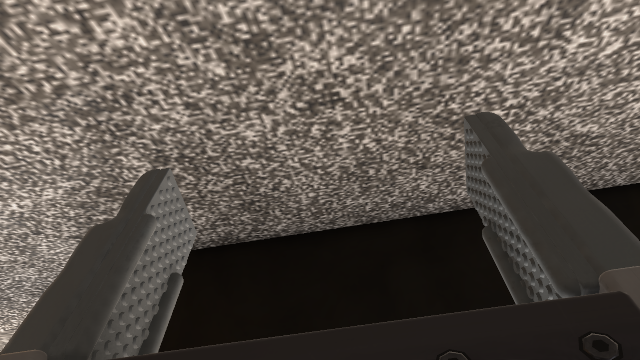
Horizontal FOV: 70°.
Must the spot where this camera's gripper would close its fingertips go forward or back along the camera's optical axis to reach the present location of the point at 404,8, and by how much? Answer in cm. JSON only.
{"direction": "forward", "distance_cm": 15.6}

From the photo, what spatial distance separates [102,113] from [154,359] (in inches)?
13.80

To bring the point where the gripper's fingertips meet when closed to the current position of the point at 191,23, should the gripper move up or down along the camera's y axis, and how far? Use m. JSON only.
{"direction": "up", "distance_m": 0.103}

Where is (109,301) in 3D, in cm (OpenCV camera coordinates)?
(-4.6, 2.7, 10.1)

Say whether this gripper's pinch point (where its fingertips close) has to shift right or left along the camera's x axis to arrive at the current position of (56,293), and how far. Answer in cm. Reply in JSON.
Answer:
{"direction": "left", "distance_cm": 5.9}

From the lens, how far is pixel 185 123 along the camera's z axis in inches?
15.58

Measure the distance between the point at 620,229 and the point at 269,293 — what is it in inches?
21.60

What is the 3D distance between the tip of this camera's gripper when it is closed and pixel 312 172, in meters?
0.338

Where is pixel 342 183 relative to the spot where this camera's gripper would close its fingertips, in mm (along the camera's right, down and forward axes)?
(25, 4, 366)

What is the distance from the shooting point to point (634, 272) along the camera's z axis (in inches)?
2.97

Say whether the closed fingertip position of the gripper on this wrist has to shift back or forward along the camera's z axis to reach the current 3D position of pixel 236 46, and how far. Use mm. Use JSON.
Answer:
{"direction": "forward", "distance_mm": 171}

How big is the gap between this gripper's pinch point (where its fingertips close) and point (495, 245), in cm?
5.9

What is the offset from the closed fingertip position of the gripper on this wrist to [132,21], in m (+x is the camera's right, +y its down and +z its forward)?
(-0.122, -0.102, 0.143)

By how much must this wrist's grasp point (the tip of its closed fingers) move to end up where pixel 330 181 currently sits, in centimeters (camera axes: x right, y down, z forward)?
(1.2, 0.2, 35.9)

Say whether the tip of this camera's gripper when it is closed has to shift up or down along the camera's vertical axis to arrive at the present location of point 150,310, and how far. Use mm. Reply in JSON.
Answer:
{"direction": "down", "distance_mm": 35}

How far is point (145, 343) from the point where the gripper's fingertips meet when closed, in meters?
0.072

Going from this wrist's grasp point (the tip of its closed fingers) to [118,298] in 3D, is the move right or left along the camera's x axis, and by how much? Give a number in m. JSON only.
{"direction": "left", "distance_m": 0.046}

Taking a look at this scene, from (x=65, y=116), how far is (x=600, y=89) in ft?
1.511

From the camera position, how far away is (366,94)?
38.5 centimetres

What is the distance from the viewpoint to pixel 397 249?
1.981 feet
